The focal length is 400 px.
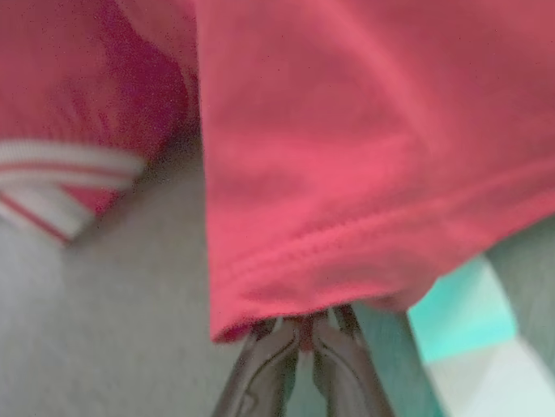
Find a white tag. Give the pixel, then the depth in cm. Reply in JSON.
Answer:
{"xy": [495, 379], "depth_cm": 9.2}

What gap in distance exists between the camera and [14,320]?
173 mm

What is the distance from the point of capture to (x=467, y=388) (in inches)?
3.65

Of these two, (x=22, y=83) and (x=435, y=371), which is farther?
(x=22, y=83)

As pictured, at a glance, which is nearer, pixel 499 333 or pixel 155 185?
pixel 499 333

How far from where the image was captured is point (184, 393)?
0.398 ft

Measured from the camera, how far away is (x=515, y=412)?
0.086 metres

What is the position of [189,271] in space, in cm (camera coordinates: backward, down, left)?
(-15.3, 2.4, 3.3)

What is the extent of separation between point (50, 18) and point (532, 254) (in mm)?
186

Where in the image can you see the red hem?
[300,281]

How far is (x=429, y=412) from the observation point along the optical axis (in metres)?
0.092

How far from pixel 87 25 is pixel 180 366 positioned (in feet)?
0.433

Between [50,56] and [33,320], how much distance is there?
106 mm

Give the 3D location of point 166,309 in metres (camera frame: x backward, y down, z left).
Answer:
(-0.145, 0.037, 0.041)

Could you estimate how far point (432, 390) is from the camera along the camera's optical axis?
3.76 inches

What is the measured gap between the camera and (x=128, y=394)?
128mm

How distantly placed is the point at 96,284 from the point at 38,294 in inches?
1.28

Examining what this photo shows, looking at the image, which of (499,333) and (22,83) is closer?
(499,333)

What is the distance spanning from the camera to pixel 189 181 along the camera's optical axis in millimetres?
192
